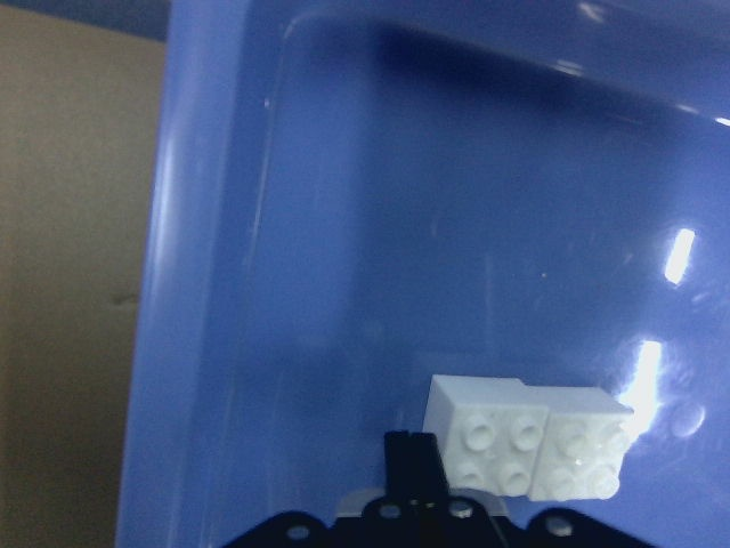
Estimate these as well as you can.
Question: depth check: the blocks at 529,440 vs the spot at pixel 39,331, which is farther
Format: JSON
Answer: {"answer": "blocks at 529,440"}

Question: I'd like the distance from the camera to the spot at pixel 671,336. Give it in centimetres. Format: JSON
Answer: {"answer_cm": 19}

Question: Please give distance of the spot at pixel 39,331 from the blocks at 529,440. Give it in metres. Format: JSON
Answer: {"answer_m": 0.14}

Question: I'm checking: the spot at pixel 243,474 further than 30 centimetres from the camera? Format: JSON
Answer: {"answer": false}

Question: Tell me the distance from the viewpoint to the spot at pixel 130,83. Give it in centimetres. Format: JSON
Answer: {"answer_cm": 13}

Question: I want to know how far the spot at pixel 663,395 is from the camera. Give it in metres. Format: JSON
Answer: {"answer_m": 0.20}

